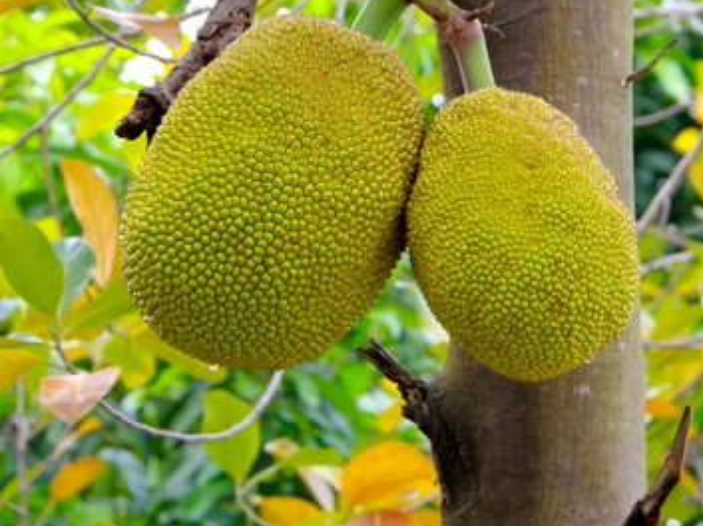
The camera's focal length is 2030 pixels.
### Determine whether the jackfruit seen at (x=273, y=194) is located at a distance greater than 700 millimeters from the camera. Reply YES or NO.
YES

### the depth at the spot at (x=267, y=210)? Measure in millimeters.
1546

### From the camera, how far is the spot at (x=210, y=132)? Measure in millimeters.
1557

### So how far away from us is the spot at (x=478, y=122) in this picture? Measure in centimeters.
162.7

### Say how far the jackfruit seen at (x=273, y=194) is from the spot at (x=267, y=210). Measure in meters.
0.014

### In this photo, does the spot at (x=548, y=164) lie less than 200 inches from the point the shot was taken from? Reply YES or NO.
YES

